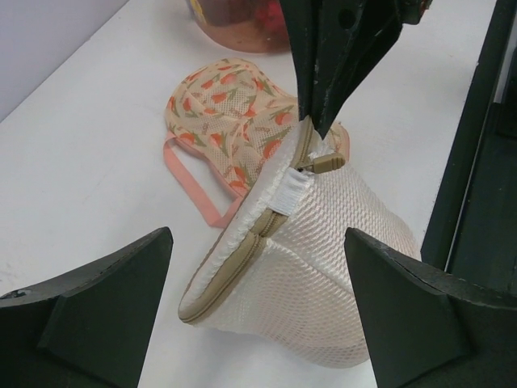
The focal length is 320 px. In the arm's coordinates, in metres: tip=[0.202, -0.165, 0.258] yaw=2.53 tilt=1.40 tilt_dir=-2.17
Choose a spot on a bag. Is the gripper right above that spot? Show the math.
Bag: pixel (271, 280)
Going straight down, the gripper lands at: (261, 256)
Offset right in the image ≈ 0.003 m
Offset up in the image ≈ -0.005 m
Image right, in the arm's axes = (cos(yaw), sin(yaw)) = (cos(2.53), sin(2.53)) = (-0.819, 0.574)
Image up, in the arm's axes = (-sin(yaw), cos(yaw)) = (-0.574, -0.819)
Move = offset right · image right + offset up · image up = 0.003 · (-0.819, 0.574) + (-0.005) · (-0.574, -0.819) = (0.000, 0.006) m
Goal = tip + move = (0.202, -0.165) + (0.000, 0.006) = (0.202, -0.159) m
Length of the move = √(0.000² + 0.006²) = 0.006 m
Lined up (within 0.02 m)? 0.006 < 0.02, so yes
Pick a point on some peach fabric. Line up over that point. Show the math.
Peach fabric: pixel (229, 116)
Going straight down, the gripper lands at: (261, 256)
Offset right in the image ≈ -0.060 m
Offset up in the image ≈ 0.272 m
Image right, in the arm's axes = (cos(yaw), sin(yaw)) = (cos(2.53), sin(2.53)) = (-0.819, 0.574)
Image up, in the arm's axes = (-sin(yaw), cos(yaw)) = (-0.574, -0.819)
Move = offset right · image right + offset up · image up = -0.060 · (-0.819, 0.574) + 0.272 · (-0.574, -0.819) = (-0.107, -0.257) m
Goal = tip + move = (0.202, -0.165) + (-0.107, -0.257) = (0.095, -0.422) m
Length of the move = √((-0.107)² + (-0.257)²) = 0.278 m
Already lined up (within 0.02 m)? 0.278 ≥ 0.02, so no
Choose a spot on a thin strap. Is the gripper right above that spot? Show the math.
Thin strap: pixel (189, 183)
Going straight down, the gripper lands at: (261, 256)
Offset right in the image ≈ -0.121 m
Offset up in the image ≈ 0.186 m
Image right, in the arm's axes = (cos(yaw), sin(yaw)) = (cos(2.53), sin(2.53)) = (-0.819, 0.574)
Image up, in the arm's axes = (-sin(yaw), cos(yaw)) = (-0.574, -0.819)
Move = offset right · image right + offset up · image up = -0.121 · (-0.819, 0.574) + 0.186 · (-0.574, -0.819) = (-0.008, -0.222) m
Goal = tip + move = (0.202, -0.165) + (-0.008, -0.222) = (0.194, -0.387) m
Length of the move = √((-0.008)² + (-0.222)²) = 0.222 m
Lined up (within 0.02 m)? 0.222 ≥ 0.02, so no
